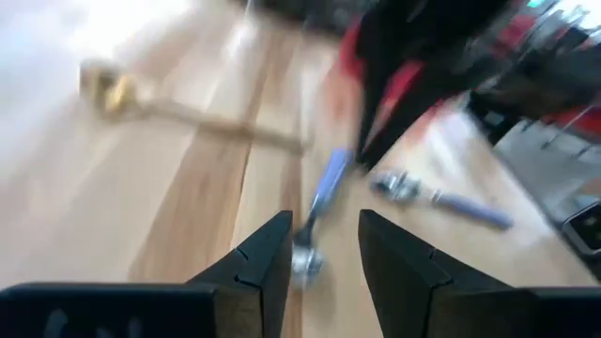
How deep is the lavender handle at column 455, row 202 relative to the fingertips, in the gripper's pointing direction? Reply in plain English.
The fingertips would come level with the lavender handle at column 455, row 202 after a forward move of 0.172 metres.
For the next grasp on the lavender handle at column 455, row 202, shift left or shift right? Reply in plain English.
The lavender handle at column 455, row 202 is positioned to the gripper's right.
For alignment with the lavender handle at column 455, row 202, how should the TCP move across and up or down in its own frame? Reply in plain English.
To center the lavender handle at column 455, row 202 on the tool axis, the gripper moves 0.139 metres to the right and 0.074 metres down.
